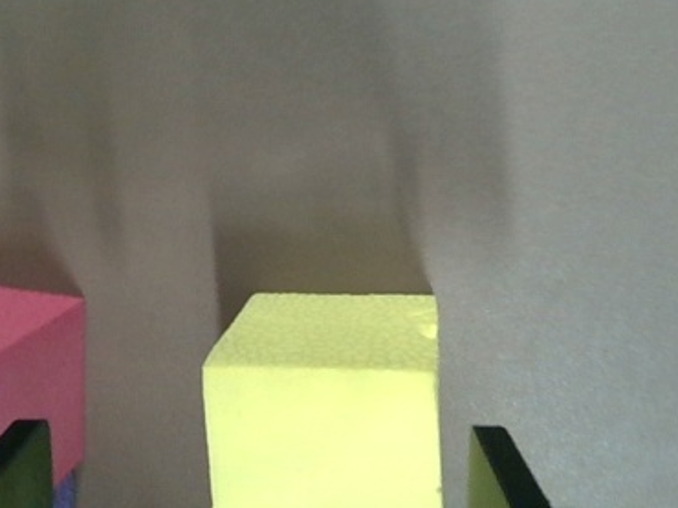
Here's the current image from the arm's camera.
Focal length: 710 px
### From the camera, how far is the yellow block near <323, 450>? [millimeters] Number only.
173

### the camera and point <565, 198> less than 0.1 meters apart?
nope

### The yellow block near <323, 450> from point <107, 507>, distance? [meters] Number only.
0.123

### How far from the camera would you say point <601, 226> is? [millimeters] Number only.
216

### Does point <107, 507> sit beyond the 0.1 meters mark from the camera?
yep

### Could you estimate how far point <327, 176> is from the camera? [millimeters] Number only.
221

